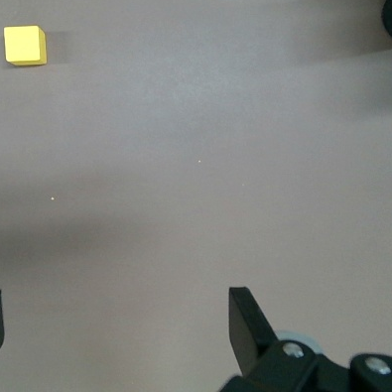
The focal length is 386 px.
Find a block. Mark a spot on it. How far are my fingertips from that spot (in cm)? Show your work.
Where the fingertips would meet: pixel (116, 295), depth ≈ 16.4 cm
Block: pixel (25, 45), depth ≈ 54.9 cm
Ahead = object depth - fingertip depth = 54.9 - 16.4 = 38.5 cm
Right of the fingertips ≈ -15.5 cm
Down from the fingertips ≈ -21.6 cm
Straight-line distance = sqrt(ahead^2 + right^2 + down^2) = sqrt(38.5^2 + (-15.5)^2 + (-21.6)^2) = 46.8 cm
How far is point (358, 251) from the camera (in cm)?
64.2
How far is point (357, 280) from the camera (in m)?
0.647
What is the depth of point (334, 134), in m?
0.622
